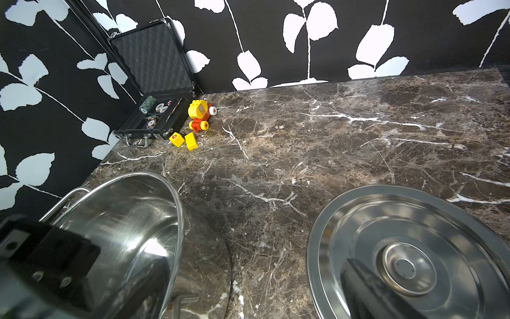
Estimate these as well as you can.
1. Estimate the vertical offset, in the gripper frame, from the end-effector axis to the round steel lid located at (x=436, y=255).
down 0.120 m
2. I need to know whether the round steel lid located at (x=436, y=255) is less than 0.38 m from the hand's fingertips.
yes
